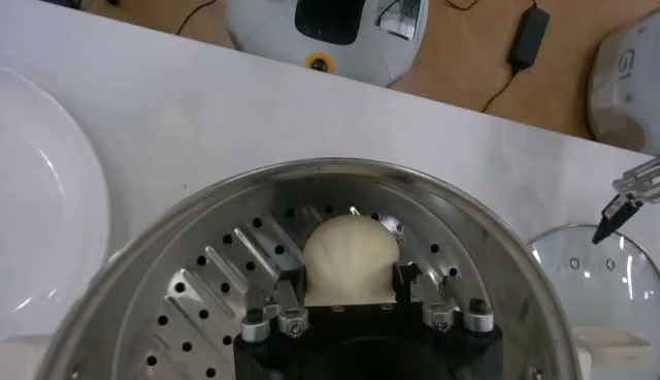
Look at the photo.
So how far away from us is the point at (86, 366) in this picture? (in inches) around 7.1 inches
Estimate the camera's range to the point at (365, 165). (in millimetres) around 180 millimetres
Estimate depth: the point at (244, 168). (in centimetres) around 38.3 centimetres
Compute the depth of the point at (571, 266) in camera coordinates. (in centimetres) around 43.8 centimetres
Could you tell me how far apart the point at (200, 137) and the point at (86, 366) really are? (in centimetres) around 24.8 centimetres
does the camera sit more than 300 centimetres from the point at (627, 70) no
